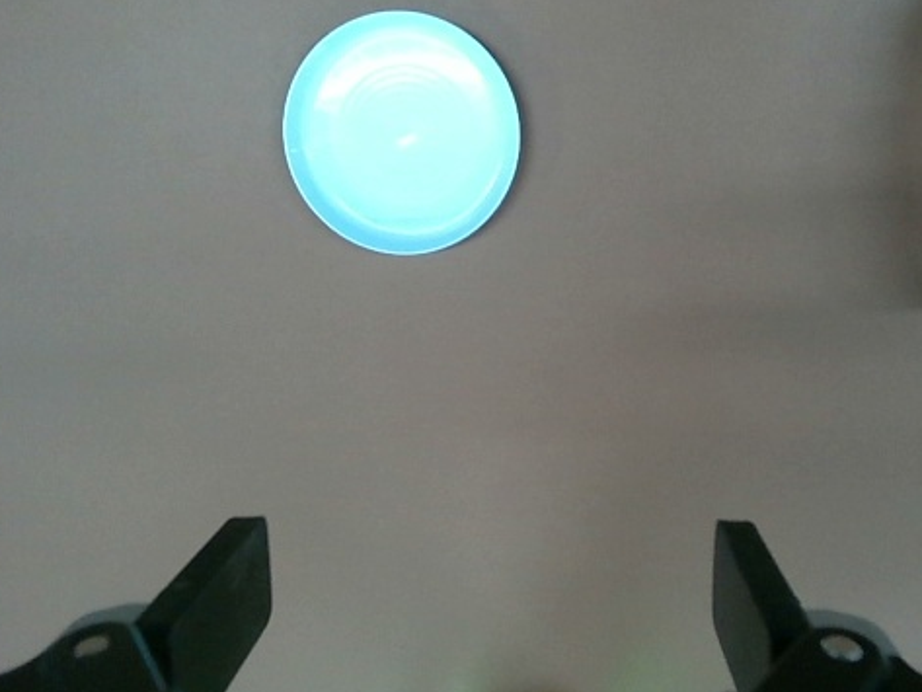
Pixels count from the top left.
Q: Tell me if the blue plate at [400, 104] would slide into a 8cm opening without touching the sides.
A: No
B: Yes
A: A
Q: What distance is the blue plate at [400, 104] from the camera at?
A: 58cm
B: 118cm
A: A
